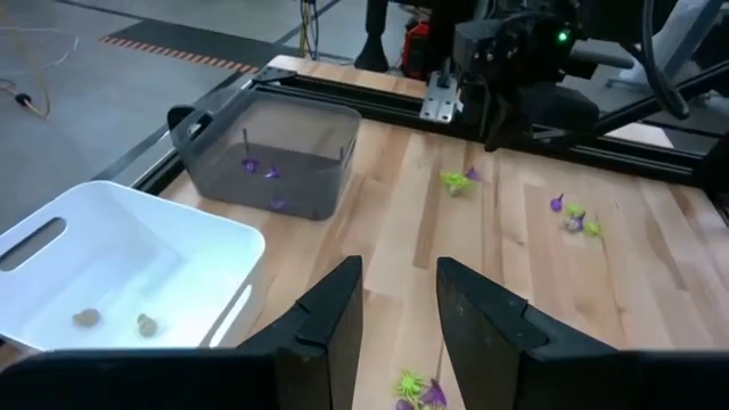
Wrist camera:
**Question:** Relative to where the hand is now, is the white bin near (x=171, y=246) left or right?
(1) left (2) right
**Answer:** (1)

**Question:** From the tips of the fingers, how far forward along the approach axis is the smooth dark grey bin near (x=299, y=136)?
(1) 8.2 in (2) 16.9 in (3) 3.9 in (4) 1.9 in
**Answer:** (2)

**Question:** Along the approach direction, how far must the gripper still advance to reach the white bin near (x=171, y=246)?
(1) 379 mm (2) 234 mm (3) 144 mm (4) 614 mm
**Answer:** (2)

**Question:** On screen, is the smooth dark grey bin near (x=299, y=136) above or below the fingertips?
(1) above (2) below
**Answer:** (1)

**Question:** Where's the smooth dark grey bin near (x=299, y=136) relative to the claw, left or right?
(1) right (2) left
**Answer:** (2)

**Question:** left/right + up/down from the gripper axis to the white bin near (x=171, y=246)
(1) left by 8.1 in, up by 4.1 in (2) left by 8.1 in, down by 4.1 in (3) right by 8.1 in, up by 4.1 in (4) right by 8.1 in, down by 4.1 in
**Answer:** (2)

